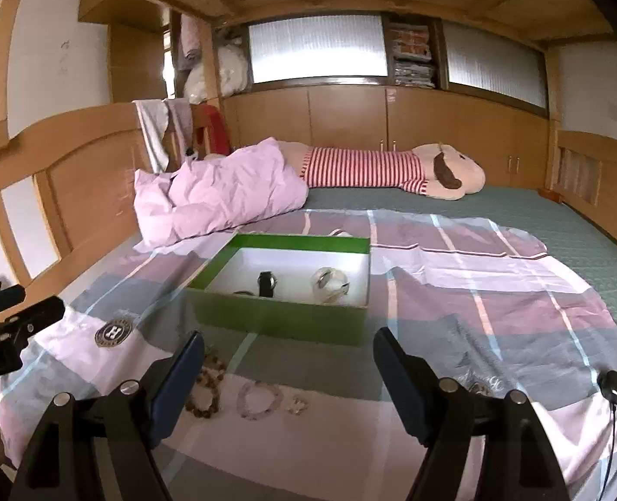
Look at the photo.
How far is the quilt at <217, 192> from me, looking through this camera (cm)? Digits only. 73.1
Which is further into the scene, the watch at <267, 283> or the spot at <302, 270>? spot at <302, 270>
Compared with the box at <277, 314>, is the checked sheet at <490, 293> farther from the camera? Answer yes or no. yes
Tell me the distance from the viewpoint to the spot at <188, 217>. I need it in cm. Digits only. 67.9
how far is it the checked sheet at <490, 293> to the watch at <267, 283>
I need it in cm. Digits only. 42.8
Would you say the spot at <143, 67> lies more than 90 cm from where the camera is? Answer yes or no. yes
